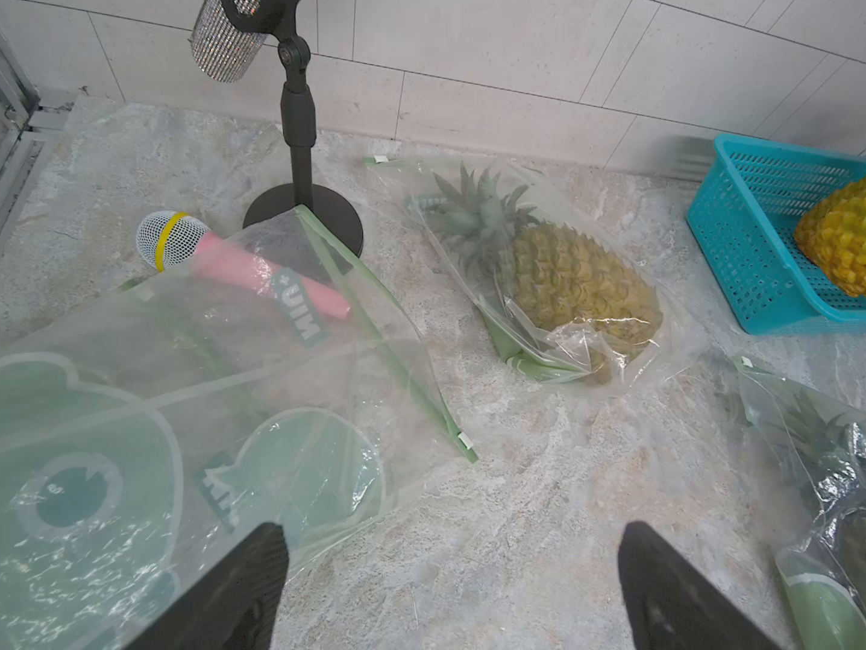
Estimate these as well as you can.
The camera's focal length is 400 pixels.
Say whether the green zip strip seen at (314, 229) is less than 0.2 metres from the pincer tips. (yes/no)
no
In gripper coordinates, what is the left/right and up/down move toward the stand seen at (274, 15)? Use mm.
111 millimetres to the left and 125 millimetres up
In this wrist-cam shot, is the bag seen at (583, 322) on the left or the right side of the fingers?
right
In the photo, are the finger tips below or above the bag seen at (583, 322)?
below
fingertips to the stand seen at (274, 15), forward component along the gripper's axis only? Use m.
0.232 metres
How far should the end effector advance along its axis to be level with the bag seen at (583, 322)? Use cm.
21.0 centimetres
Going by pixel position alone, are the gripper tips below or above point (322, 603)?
above
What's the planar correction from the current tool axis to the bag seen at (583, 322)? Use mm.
98 millimetres to the right and 64 millimetres down
